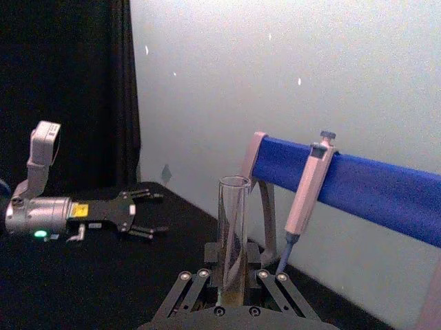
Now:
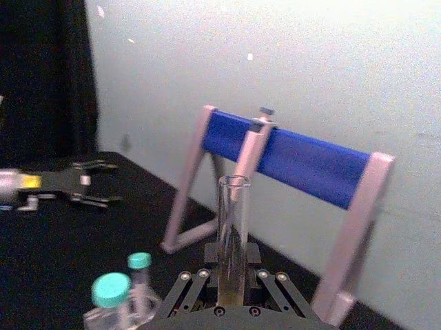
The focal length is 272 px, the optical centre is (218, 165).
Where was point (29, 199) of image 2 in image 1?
[80, 228]
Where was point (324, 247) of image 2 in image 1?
[397, 289]
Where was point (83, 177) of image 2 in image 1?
[130, 207]
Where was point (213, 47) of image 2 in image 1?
[258, 75]
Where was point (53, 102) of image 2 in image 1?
[100, 136]
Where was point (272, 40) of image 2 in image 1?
[323, 63]
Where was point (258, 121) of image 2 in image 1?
[317, 145]
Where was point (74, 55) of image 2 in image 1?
[121, 91]
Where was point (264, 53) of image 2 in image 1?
[314, 78]
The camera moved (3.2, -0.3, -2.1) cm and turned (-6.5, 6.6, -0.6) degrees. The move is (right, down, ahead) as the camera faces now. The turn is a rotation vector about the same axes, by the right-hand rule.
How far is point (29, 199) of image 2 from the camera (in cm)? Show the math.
In image 1: (80, 228)
Lens distortion: small
Corrected for the turn = (80, 228) rotated by (6.5, -6.6, 0.6) degrees = (41, 198)
Parallax in x = 41 − 29 = 12 px
Pixels from centre = 41 − 218 = -177 px
Depth = (focal length × move right − pixels from centre × move ahead) ÷ parallax = (272 × 3.2 − (-177) × (-2.1)) ÷ 12 = (870.4 − 371.7) ÷ 12 = 498.7 ÷ 12 = 41.6 cm
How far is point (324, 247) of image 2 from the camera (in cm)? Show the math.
In image 1: (397, 289)
Lens distortion: small
Corrected for the turn = (397, 289) rotated by (6.5, -6.6, 0.6) degrees = (348, 248)
Parallax in x = 348 − 324 = 24 px
Pixels from centre = 348 − 218 = 130 px
Depth = (focal length × move right − pixels from centre × move ahead) ÷ parallax = (272 × 3.2 − 130 × (-2.1)) ÷ 24 = (870.4 − (-273)) ÷ 24 = 1143.4 ÷ 24 = 47.6 cm
